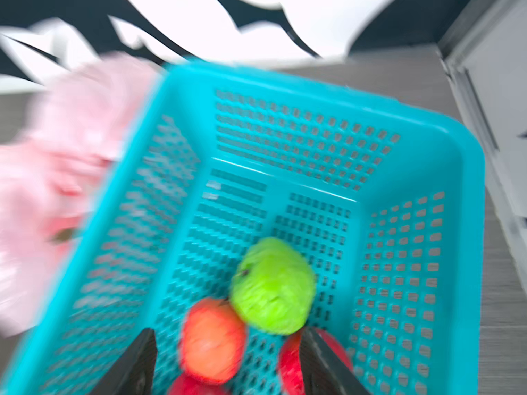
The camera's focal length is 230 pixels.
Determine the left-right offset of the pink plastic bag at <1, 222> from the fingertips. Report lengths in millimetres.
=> 183 millimetres left
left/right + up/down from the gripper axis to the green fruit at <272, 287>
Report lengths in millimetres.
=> 29 millimetres right, then 54 millimetres down
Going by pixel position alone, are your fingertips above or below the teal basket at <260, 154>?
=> below
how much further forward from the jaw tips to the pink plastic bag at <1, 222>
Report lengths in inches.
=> ~3.6 inches
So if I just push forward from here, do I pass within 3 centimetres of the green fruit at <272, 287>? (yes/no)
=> no
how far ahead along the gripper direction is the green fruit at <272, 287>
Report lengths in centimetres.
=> ~8.2 centimetres
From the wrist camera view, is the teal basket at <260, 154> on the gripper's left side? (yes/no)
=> no
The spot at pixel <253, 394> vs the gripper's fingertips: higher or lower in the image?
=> lower
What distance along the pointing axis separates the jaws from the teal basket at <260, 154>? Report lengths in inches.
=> ~8.5 inches
